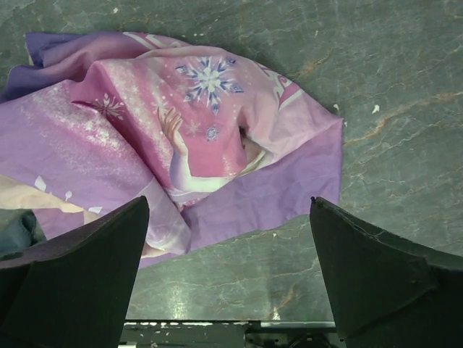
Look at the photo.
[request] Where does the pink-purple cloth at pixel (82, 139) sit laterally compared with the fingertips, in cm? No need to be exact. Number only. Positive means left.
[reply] 15
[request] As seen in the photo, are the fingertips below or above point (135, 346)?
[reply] above
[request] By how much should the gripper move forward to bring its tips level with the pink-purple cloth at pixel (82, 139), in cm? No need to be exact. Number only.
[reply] 13
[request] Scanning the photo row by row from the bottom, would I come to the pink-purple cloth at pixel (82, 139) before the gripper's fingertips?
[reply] no
